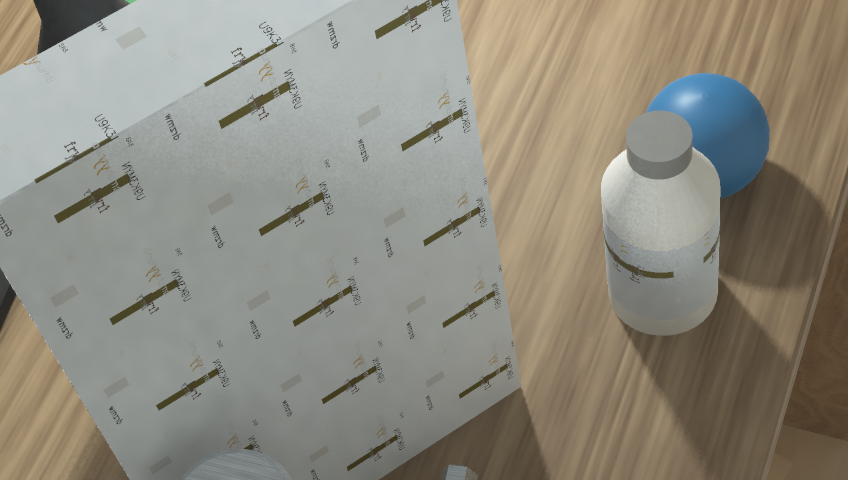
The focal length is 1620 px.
- Estimate how far from the lens the bottle at pixel (661, 227) is. Answer in cm. Reply in plain English.
- Its depth is about 74.9cm.
- which is nearer, pixel (539, 297) or pixel (435, 322)
Reply in plain English.
- It looks like pixel (435, 322) is nearer.
- Which is nearest the camera out of pixel (684, 11) and pixel (187, 205)? Reply in plain English.
- Looks like pixel (187, 205).
- In this photo, does pixel (759, 105) lie less than 47cm from the point the shot was taken from?
- No
- Pixel (31, 224) is less than 100cm from camera, true?
- Yes
- If you stretched a string from pixel (31, 224) straight to the bottle at pixel (661, 227), how long would it be in cm? Reply in plain English.
- It comes to 31.7cm.
